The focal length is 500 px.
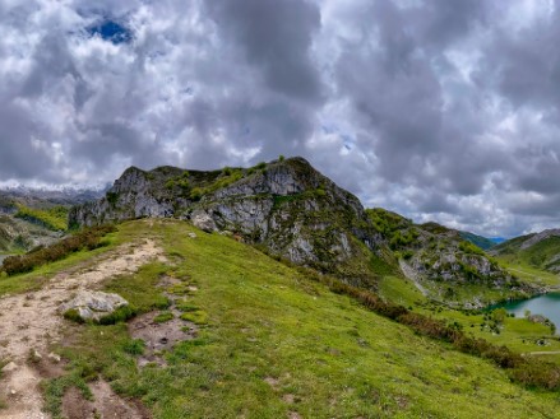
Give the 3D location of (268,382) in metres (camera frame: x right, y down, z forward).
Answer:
(-0.31, 7.53, 21.90)

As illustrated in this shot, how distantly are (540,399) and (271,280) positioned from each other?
2464 cm

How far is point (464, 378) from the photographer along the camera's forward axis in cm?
2524

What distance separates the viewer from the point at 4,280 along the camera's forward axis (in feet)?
123

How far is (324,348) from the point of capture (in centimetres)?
2631

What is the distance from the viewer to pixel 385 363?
25.3 meters

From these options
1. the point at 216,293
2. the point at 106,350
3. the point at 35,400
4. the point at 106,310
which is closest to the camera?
the point at 35,400

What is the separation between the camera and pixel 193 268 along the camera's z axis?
41.6 meters

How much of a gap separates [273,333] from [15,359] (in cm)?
1155

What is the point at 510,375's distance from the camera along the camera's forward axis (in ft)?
88.1

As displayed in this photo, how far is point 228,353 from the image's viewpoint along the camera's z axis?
24.6m

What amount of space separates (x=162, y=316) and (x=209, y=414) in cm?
1143

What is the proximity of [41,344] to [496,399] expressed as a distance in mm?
21393

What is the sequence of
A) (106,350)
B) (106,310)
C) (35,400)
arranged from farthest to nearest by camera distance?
(106,310) → (106,350) → (35,400)

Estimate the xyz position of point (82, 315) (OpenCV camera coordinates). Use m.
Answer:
(-9.87, 5.56, 28.37)

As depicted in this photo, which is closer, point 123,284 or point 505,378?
point 505,378

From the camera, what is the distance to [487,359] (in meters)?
29.5

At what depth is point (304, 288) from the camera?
43.5 meters

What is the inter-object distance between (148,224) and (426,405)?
44202 mm

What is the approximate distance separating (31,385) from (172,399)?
208 inches

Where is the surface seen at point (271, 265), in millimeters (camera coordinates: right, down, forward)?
(-471, 5790, 51447)

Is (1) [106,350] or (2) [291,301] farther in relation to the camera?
(2) [291,301]

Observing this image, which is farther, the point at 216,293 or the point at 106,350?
the point at 216,293
